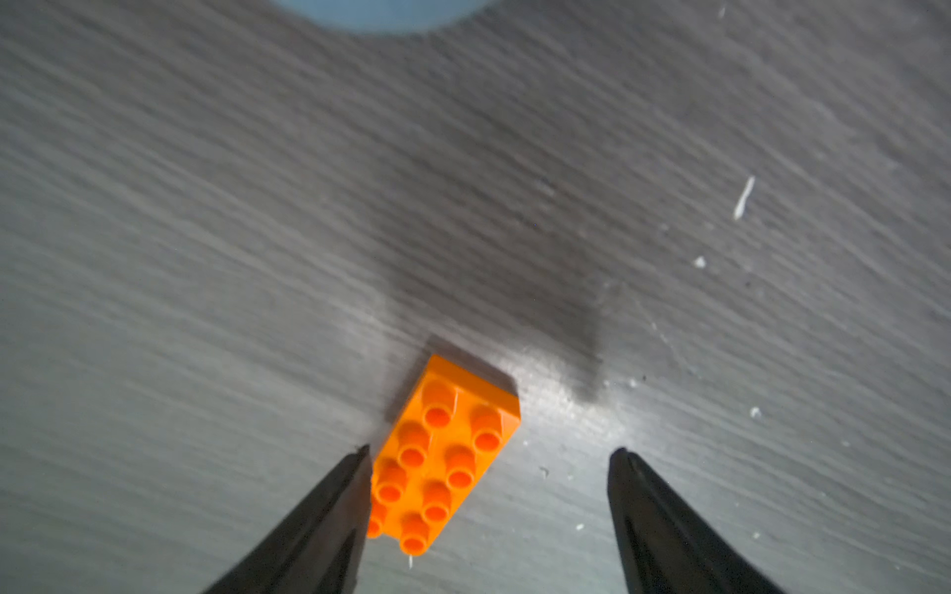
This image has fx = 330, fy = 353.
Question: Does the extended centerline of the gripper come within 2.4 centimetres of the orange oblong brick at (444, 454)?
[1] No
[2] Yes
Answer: [2] Yes

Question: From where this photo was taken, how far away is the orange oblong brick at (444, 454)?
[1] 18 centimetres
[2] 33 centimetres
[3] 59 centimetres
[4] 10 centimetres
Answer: [4] 10 centimetres

